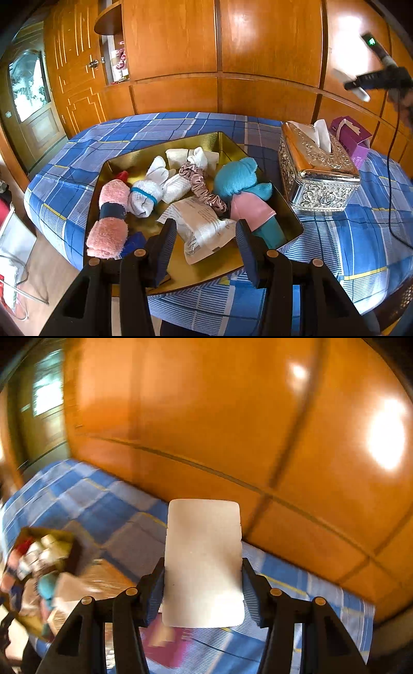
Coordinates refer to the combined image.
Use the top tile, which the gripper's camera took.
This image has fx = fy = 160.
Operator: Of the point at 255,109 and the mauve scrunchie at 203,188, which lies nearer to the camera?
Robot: the mauve scrunchie at 203,188
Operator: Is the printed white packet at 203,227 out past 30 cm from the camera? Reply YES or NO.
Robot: NO
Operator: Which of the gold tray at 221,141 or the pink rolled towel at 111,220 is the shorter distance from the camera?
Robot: the pink rolled towel
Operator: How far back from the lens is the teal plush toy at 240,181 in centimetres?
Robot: ~22.0 cm
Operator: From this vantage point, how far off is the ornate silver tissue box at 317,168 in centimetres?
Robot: ~17.3 cm
